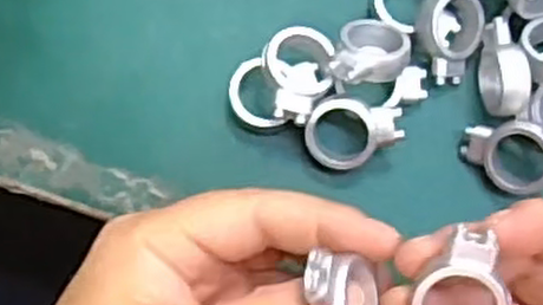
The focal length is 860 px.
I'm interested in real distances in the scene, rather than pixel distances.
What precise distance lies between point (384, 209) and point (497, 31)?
7.6cm

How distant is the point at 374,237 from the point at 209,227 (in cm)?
4.6

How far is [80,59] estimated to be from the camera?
0.316 meters

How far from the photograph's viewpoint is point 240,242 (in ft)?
0.793

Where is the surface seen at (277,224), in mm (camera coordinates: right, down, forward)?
(2, 20, 241)

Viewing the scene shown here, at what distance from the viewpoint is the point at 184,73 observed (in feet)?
1.037

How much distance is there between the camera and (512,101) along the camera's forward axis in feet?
0.982

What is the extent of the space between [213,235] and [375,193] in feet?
0.299

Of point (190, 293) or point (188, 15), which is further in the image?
point (188, 15)

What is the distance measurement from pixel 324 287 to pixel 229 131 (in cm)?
10.2

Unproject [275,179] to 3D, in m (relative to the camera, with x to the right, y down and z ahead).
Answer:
(0.002, 0.010, 0.311)

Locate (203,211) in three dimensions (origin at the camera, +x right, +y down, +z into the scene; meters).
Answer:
(-0.019, 0.017, 0.244)

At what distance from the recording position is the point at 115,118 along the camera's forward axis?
0.312m

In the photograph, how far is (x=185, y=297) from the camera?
239 millimetres

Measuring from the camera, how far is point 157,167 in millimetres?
308

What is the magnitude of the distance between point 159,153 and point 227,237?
0.078 meters

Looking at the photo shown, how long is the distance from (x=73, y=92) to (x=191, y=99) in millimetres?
42

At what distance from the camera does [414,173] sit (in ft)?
1.030

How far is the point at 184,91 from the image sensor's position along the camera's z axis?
12.40 inches
